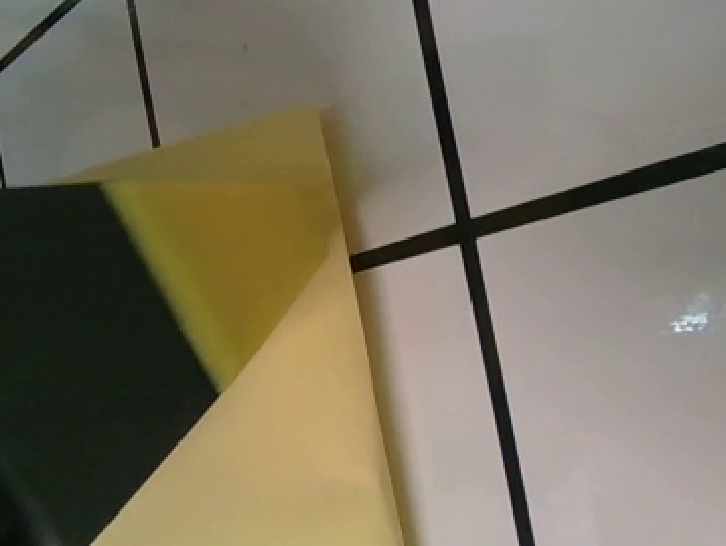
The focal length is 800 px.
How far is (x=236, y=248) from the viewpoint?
0.140m

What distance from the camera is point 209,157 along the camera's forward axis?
0.211 meters

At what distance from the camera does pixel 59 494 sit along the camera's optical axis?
0.383 ft

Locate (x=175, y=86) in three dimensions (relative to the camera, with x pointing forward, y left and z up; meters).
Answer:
(0.222, 0.049, 0.049)

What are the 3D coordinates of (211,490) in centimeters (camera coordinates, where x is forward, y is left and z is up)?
(22.6, 4.1, -6.0)

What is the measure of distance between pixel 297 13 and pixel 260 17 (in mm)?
13

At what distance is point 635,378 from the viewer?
0.431 ft

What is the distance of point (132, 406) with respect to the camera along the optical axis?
122 millimetres

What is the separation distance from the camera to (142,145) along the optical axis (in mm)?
236

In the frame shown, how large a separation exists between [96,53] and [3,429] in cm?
16.3

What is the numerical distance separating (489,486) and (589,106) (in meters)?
0.075

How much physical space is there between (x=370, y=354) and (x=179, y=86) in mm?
93

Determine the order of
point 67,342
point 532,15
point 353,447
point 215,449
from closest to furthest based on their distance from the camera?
point 67,342
point 532,15
point 353,447
point 215,449

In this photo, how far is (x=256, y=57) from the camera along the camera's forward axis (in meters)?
0.197

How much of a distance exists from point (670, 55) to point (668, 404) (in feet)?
0.186

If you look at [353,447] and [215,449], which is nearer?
[353,447]

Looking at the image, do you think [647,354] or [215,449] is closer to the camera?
[647,354]

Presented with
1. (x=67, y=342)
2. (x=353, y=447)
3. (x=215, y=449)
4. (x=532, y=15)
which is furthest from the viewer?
(x=215, y=449)

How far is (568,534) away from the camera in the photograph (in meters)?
0.143

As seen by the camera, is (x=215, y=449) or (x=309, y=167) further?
(x=215, y=449)

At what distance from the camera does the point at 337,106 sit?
0.178 meters

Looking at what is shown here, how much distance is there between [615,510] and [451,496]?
38mm

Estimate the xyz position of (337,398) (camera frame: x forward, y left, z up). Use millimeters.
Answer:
(186, 5, -29)
